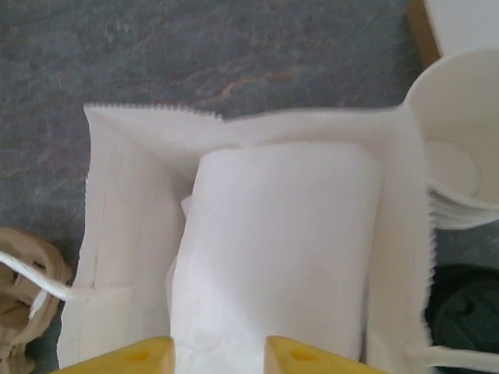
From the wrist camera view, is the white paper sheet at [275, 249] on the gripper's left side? No.
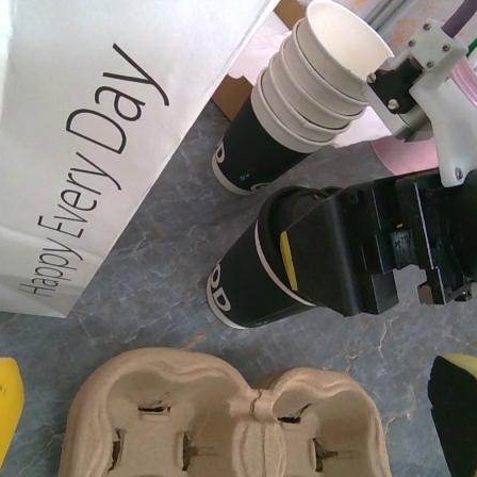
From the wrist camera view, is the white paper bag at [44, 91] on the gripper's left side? Yes.
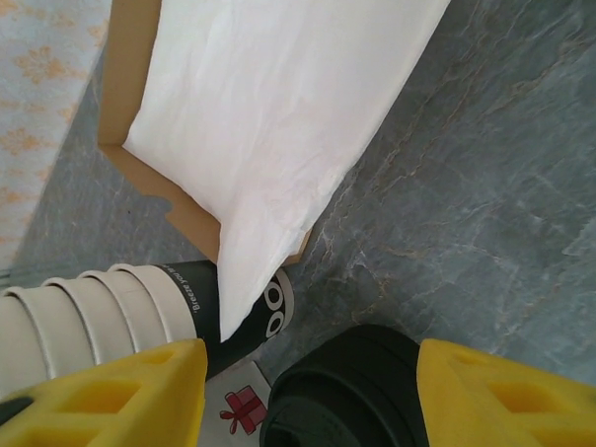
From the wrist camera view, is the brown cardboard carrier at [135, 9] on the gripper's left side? Yes.
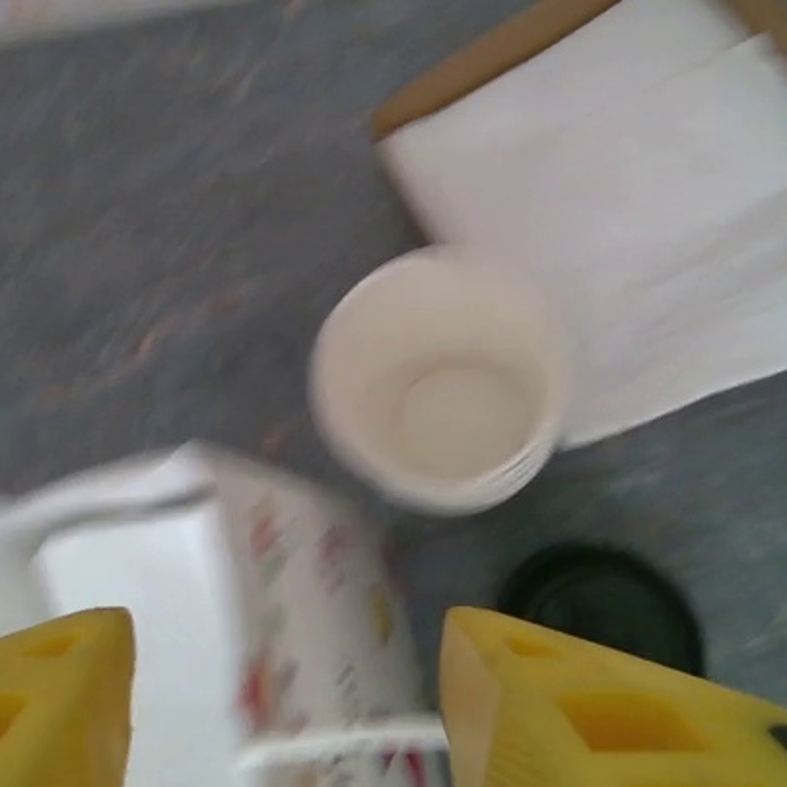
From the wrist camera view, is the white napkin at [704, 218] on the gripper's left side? No.
